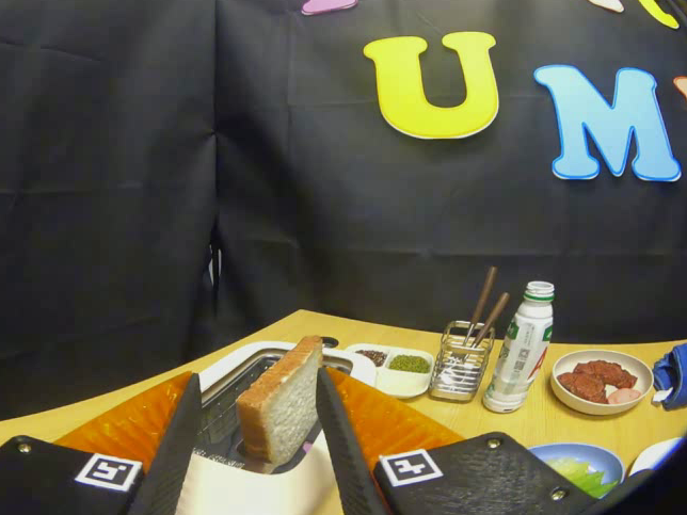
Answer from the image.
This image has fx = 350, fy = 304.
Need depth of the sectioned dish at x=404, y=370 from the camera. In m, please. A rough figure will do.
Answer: 0.55
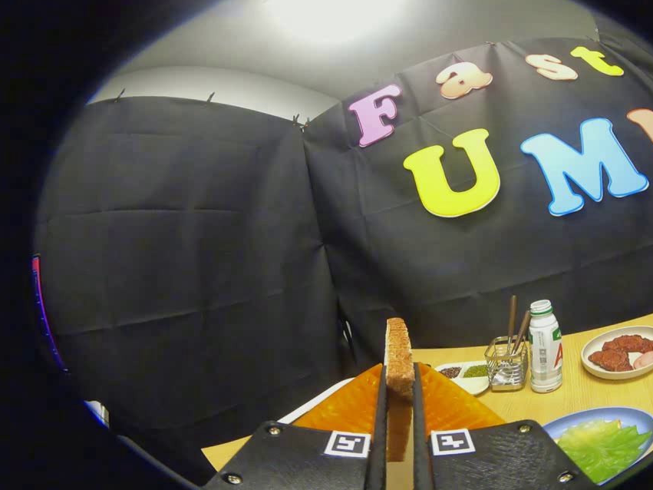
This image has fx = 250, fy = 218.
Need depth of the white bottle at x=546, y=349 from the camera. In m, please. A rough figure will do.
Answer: 0.25
